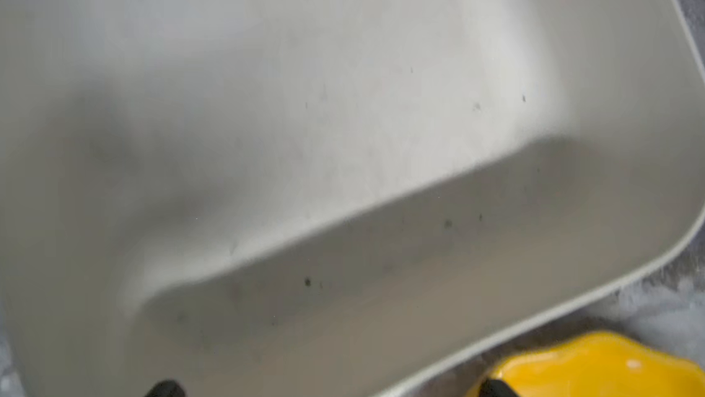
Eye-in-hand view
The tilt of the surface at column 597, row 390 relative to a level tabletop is 9°.
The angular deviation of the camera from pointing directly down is 10°.
